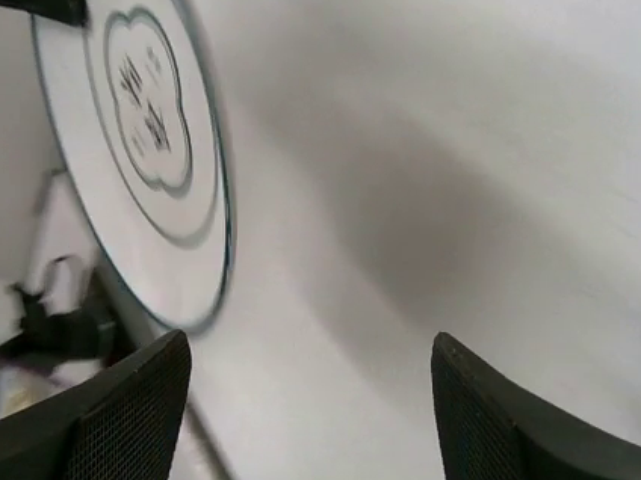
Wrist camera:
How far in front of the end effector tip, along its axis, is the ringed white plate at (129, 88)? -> Around 13.6cm forward.
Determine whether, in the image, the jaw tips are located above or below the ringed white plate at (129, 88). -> The jaw tips appear below the ringed white plate at (129, 88) in the image.
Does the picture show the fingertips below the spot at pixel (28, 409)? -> No.
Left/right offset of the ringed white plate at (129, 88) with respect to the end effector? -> About 8.1cm to the left.
